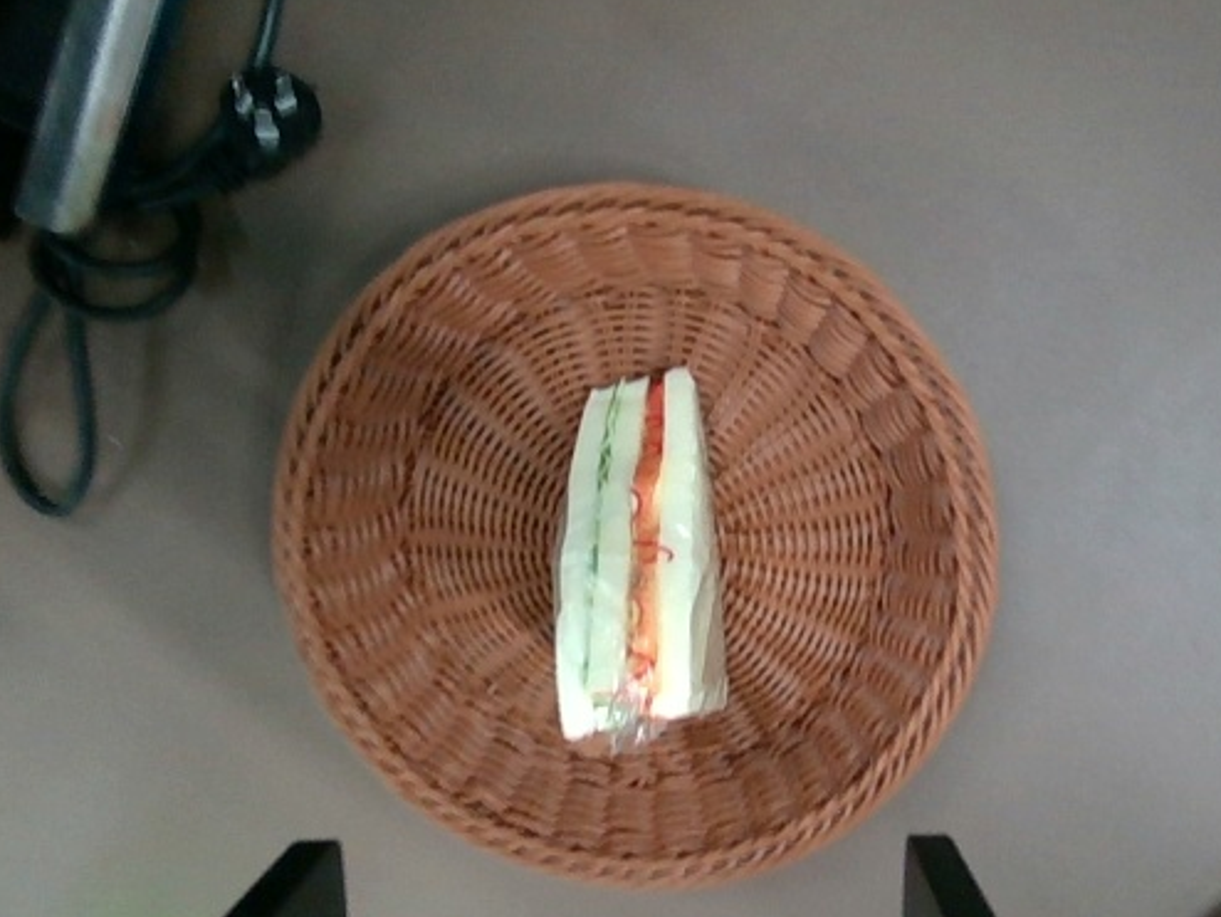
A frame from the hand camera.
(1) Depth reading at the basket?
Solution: Around 420 millimetres.
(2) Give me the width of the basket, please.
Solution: Around 290 millimetres.
